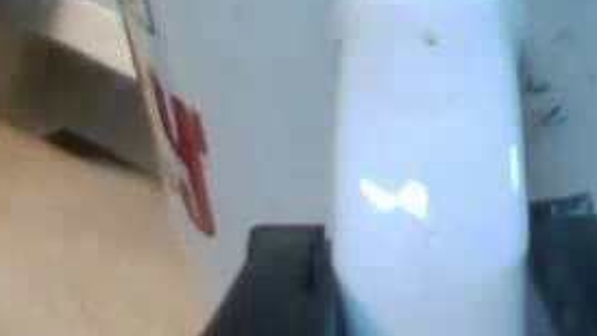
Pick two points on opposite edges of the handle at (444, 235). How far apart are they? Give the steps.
Actual size ≈ 1.5 cm
Edges: (330, 235), (526, 235)
Size in pixels = 526 − 330 = 196 px
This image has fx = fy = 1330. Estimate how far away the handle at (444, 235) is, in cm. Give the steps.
Distance from the camera = focal length × actual size ÷ size in pixels = 1330 × 1.5 ÷ 196 = 10.2 cm
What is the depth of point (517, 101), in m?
0.115
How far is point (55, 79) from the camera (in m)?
0.291
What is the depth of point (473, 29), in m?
0.120
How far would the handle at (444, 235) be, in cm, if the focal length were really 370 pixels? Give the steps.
Distance from the camera = focal length × actual size ÷ size in pixels = 370 × 1.5 ÷ 196 = 2.8 cm
